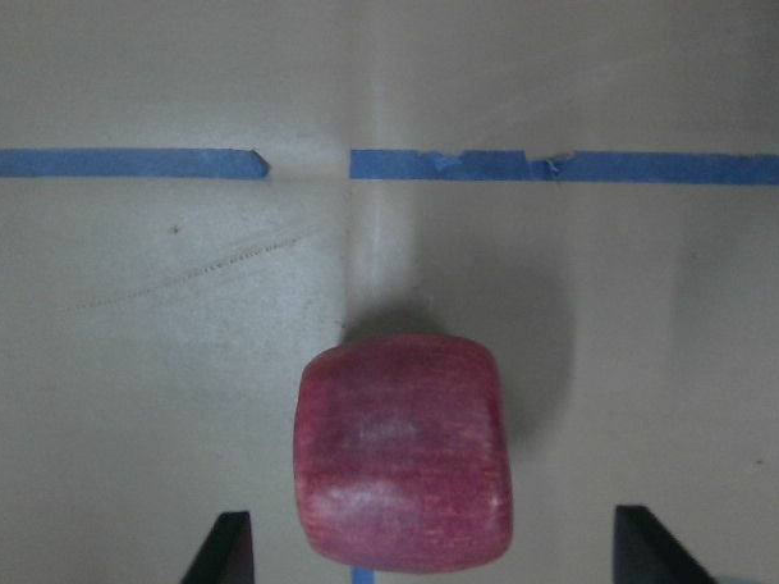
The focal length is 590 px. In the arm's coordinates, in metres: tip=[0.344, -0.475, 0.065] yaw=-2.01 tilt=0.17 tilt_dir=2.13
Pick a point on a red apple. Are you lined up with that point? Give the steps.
Red apple: pixel (403, 473)
Going straight down, the gripper lands at: (429, 515)
Offset right in the image ~ -0.007 m
Offset up in the image ~ 0.011 m
Image right, in the arm's axes = (cos(yaw), sin(yaw)) = (cos(-2.01), sin(-2.01)) = (-0.425, -0.905)
Image up, in the arm's axes = (-sin(yaw), cos(yaw)) = (0.905, -0.425)
Move = offset right * image right + offset up * image up = -0.007 * (-0.425, -0.905) + 0.011 * (0.905, -0.425) = (0.013, 0.002) m
New position = tip + move = (0.344, -0.475) + (0.013, 0.002) = (0.357, -0.473) m
Distance to move = sqrt(0.013**2 + 0.002**2) = 0.013 m
Lined up (within 0.02 m)? 0.013 < 0.02, so yes
